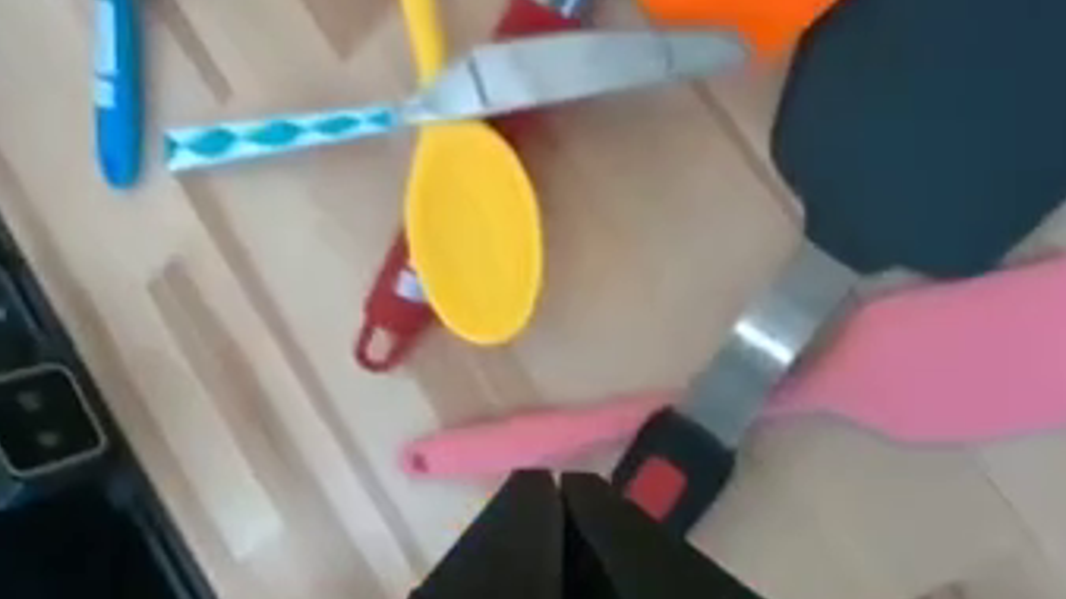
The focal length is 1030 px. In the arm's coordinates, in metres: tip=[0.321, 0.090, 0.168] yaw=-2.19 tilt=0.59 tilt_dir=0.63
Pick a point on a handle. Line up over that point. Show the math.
Handle: pixel (742, 364)
Spot straight below the gripper: (890, 301)
Gap right in the picture ≈ -0.032 m
Gap up in the picture ≈ -0.018 m
Picture right, in the arm's axes = (cos(yaw), sin(yaw)) = (cos(-2.19), sin(-2.19)) = (-0.580, -0.814)
Picture up, in the arm's axes = (-sin(yaw), cos(yaw)) = (0.814, -0.580)
Move = gap right × picture right + gap up × picture up = -0.032 × (-0.580, -0.814) + (-0.018) × (0.814, -0.580) = (0.004, 0.036) m
New position = tip + move = (0.321, 0.090) + (0.004, 0.036) = (0.325, 0.126) m
Length of the move = √(0.004² + 0.036²) = 0.036 m
Lined up already (within 0.02 m)? 0.036 ≥ 0.02, so no
